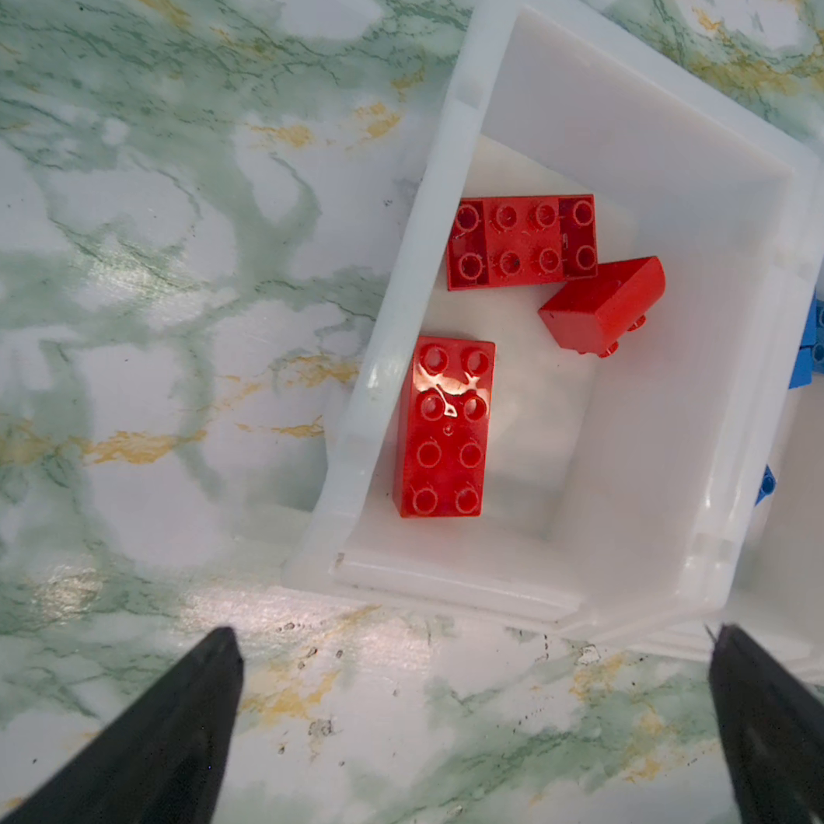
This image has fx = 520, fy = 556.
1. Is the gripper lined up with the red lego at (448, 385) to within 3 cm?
Yes.
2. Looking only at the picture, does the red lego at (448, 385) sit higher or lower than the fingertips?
The red lego at (448, 385) is higher in the picture.
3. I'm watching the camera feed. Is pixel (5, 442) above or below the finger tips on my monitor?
In the picture, pixel (5, 442) is above the finger tips.
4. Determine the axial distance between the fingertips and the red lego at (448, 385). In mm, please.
I'd say 109 mm.
